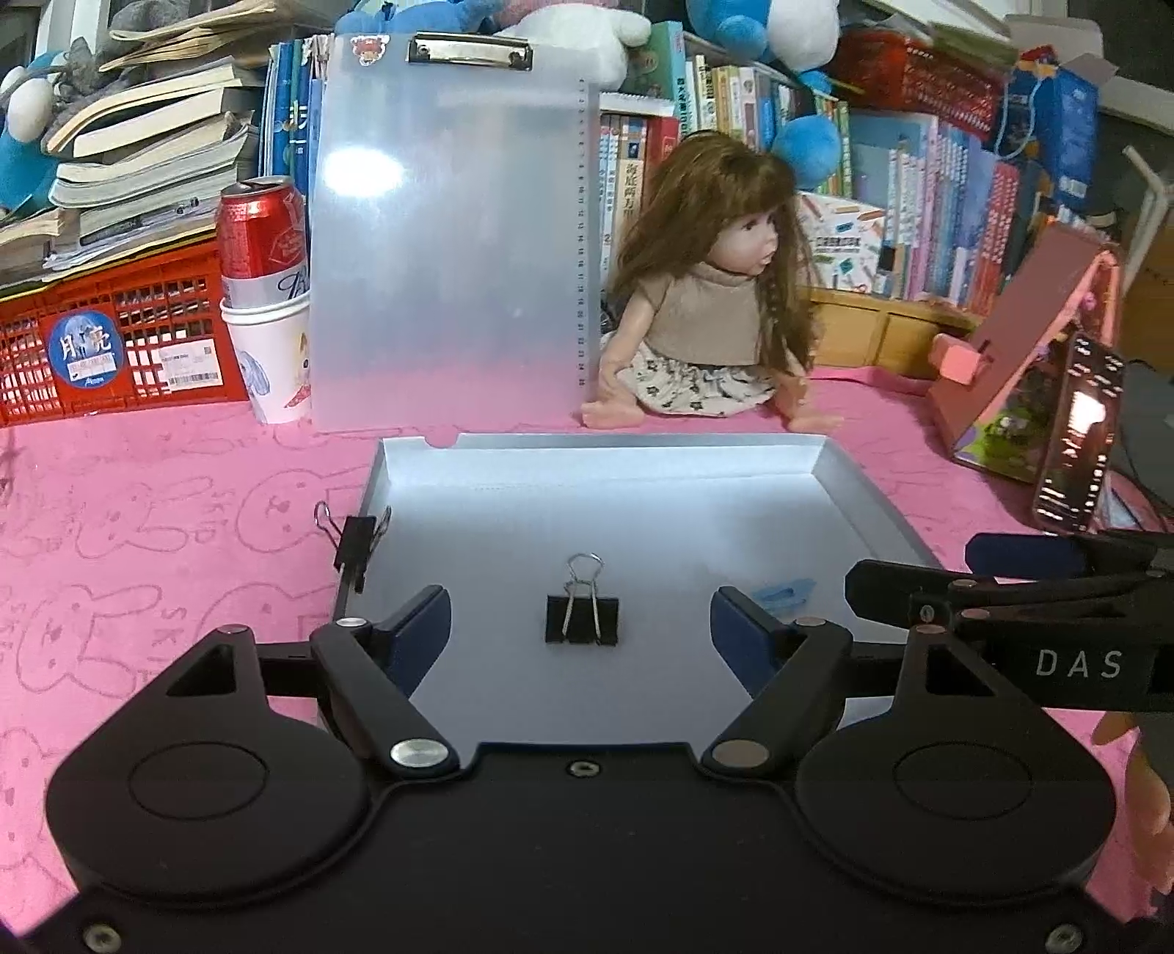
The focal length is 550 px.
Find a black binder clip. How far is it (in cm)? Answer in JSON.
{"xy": [582, 618], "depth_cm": 24.1}
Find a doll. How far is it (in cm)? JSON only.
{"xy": [716, 309], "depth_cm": 41.2}
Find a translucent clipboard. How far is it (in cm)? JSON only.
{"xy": [448, 243], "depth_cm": 37.4}
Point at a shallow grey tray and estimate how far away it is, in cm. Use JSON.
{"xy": [661, 452], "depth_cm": 34.2}
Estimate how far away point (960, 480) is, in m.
0.395
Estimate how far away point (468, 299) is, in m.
0.387
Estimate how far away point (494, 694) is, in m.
0.212
